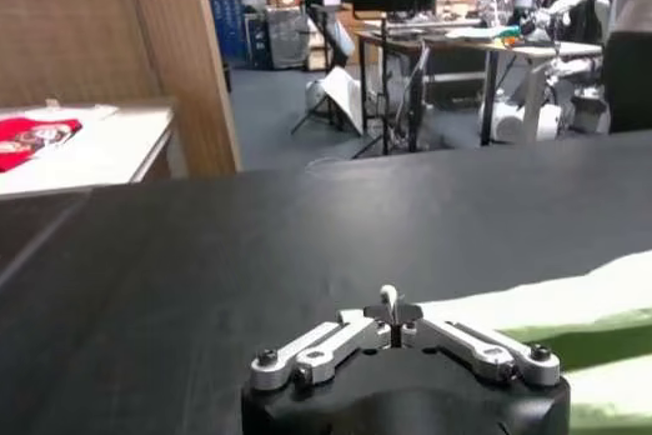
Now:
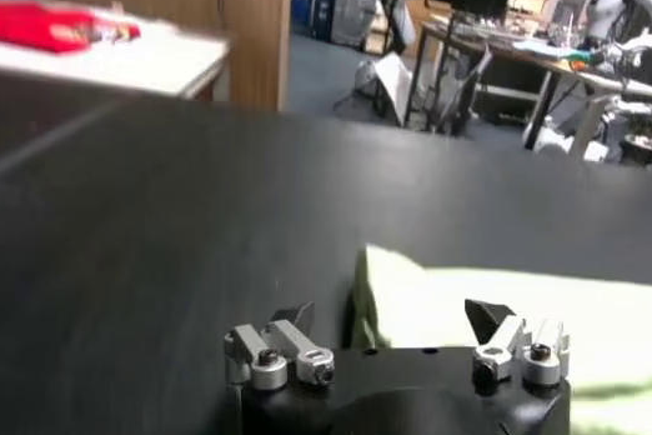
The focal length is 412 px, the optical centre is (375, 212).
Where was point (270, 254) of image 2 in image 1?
[251, 327]
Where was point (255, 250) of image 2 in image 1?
[236, 327]
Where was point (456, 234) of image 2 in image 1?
[421, 255]
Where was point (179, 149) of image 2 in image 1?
[144, 241]
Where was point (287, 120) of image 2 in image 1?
[241, 179]
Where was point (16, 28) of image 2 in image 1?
out of view
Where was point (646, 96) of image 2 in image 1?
[580, 54]
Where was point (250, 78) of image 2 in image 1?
[200, 135]
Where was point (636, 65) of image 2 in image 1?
[566, 24]
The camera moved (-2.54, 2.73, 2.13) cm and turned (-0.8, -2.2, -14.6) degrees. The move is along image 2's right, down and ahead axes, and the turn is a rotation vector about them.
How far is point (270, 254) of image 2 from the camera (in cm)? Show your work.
In image 1: (251, 327)
Lens distortion: small
Corrected for the turn = (251, 327) rotated by (0.8, 2.2, 14.6) degrees = (245, 287)
Parallax in y = 287 - 254 = 33 px
Pixels from centre = 287 - 212 = 75 px
Depth = (focal length * move down - pixels from centre * move ahead) / parallax = (412 * 2.73 - 75 * 2.13) / 33 = (1124.76 - 159.75) / 33 = 965.01 / 33 = 29.2 cm
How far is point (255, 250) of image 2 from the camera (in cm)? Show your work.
In image 1: (236, 327)
Lens distortion: small
Corrected for the turn = (236, 327) rotated by (0.8, 2.2, 14.6) degrees = (230, 283)
Parallax in y = 283 - 250 = 33 px
Pixels from centre = 283 - 212 = 71 px
Depth = (focal length * move down - pixels from centre * move ahead) / parallax = (412 * 2.73 - 71 * 2.13) / 33 = (1124.76 - 151.23) / 33 = 973.53 / 33 = 29.5 cm
